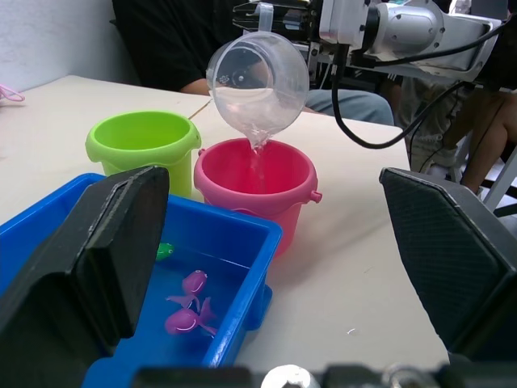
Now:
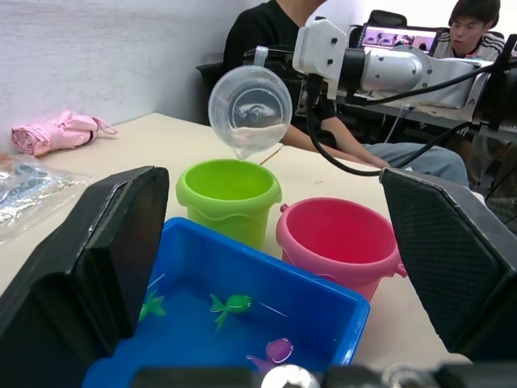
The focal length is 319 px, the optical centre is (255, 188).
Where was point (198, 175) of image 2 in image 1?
[108, 129]
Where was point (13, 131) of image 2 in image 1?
out of view
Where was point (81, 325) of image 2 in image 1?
on the gripper
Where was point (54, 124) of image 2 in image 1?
out of view
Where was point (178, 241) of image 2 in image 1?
hidden
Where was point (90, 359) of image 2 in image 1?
on the gripper
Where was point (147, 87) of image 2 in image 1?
[55, 46]
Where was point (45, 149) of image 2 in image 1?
out of view
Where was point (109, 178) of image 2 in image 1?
on the gripper
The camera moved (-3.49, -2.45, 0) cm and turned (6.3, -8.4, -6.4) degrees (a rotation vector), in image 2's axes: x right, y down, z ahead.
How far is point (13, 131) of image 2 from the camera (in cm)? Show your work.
Match in image 1: out of view, so can't triangulate
Depth ≈ 55.8 cm
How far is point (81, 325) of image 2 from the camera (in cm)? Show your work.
Match in image 1: it moves with the camera, so can't triangulate
Depth ≈ 6.1 cm
